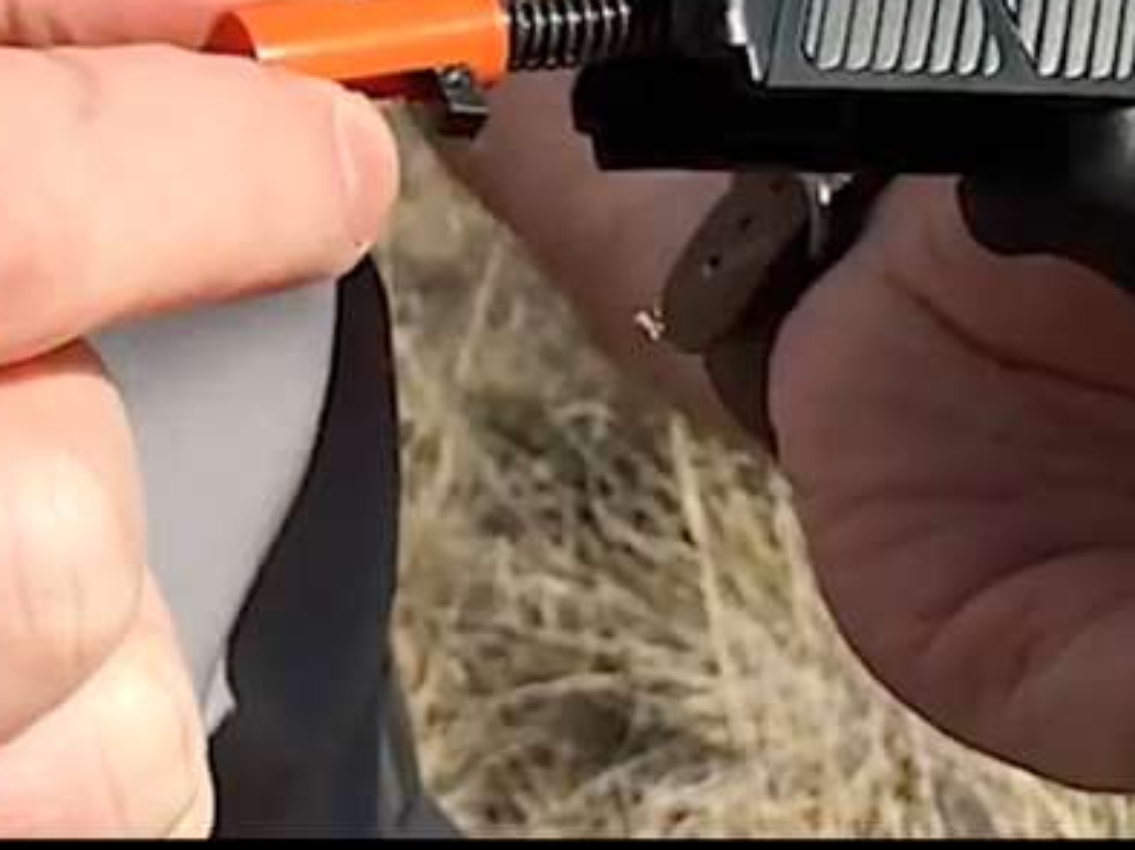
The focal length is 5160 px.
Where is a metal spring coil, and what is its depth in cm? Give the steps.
Position in the image: (574, 24)
Opposite edges: (511, 36), (646, 10)
Size in pixels = √((646 − 511)² + (36 − 10)²) = 137 px
True size ≈ 1.2 cm
Distance from the camera = focal length × true size ÷ size in pixels = 5160 × 1.2 ÷ 137 = 45.2 cm
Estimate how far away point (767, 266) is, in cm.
57.8
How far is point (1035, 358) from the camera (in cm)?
55.5
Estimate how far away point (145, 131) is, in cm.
41.4
